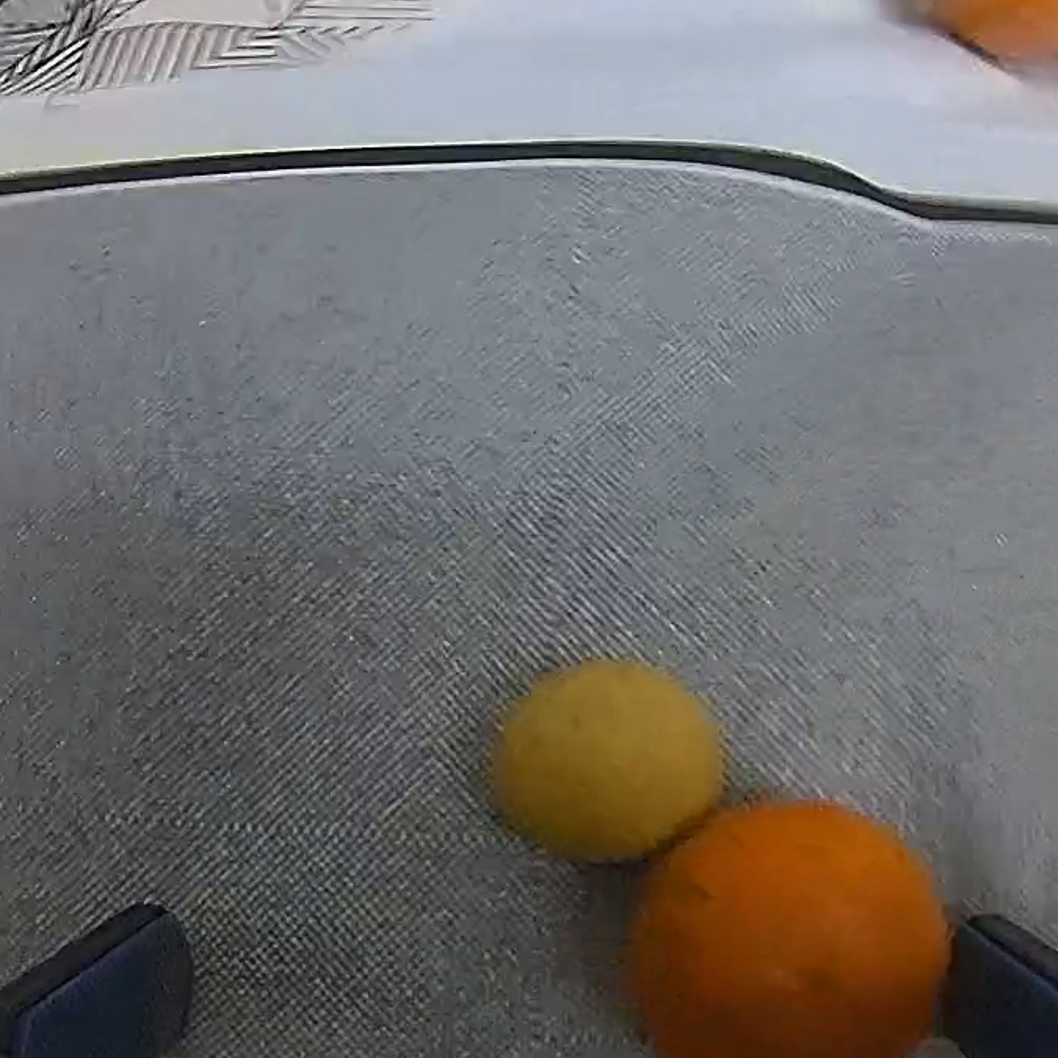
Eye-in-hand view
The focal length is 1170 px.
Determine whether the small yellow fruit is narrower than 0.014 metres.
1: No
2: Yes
1
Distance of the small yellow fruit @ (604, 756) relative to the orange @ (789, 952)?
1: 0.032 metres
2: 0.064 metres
1
